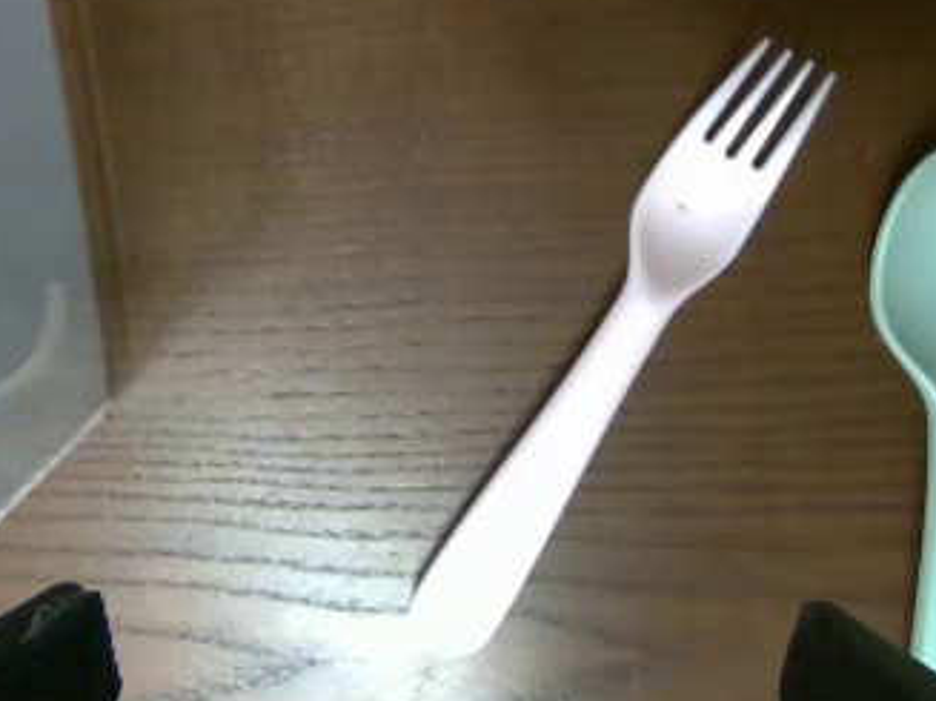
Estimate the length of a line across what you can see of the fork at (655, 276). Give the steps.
Real span ≈ 16.5 cm
Edges: (432, 650), (789, 54)
Span in the image = √((789 − 432)² + (650 − 54)²) = 695 px
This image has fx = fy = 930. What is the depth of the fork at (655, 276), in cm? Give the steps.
Depth = focal length × real span ÷ span in the image = 930 × 16.5 ÷ 695 = 22.1 cm
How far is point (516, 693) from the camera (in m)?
0.239
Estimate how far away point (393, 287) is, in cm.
21.8
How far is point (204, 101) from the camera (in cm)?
21.1
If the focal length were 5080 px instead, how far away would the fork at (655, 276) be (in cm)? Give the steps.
Depth = focal length × real span ÷ span in the image = 5080 × 16.5 ÷ 695 = 120.6 cm
